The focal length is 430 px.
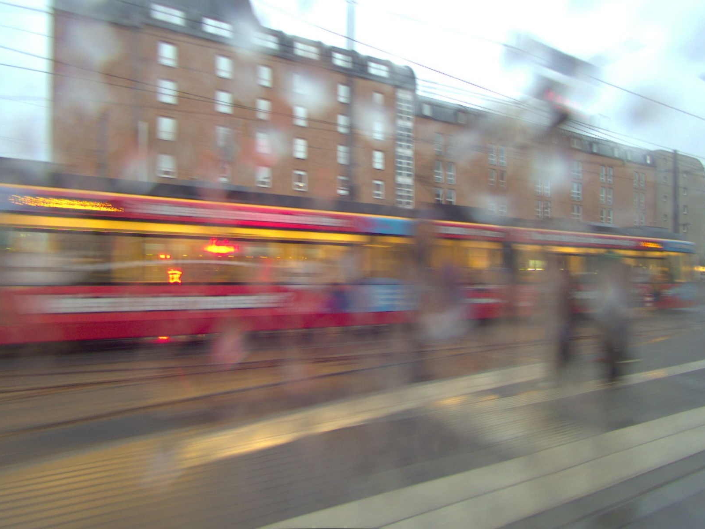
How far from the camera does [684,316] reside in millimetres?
16232

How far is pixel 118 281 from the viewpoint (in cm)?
810

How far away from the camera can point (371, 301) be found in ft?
36.2

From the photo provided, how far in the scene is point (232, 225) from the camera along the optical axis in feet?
30.6

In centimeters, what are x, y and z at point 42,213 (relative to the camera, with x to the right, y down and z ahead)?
(-557, -88, 756)

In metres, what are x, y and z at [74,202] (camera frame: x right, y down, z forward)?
(-5.17, -1.10, 7.84)

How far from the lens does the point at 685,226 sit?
69942mm

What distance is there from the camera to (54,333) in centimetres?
759

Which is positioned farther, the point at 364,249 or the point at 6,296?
the point at 364,249

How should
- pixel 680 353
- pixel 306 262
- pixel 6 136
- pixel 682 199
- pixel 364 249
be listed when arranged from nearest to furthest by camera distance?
1. pixel 6 136
2. pixel 680 353
3. pixel 306 262
4. pixel 364 249
5. pixel 682 199

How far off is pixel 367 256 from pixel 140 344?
5.54m

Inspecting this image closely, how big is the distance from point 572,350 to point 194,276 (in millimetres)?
6945

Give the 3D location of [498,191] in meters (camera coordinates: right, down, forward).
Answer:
(16.57, -7.96, 50.48)

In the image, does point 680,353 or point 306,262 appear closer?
point 680,353

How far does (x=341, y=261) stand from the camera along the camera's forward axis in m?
10.6

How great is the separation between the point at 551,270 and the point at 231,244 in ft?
20.7

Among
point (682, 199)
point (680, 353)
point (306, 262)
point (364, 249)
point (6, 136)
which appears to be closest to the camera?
point (6, 136)

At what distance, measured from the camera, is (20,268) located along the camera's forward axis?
733 centimetres

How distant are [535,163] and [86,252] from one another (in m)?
7.70

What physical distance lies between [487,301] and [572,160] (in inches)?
376

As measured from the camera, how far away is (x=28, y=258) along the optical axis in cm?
747

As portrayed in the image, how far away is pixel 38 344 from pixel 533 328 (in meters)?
8.25

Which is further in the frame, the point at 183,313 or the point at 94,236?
the point at 183,313
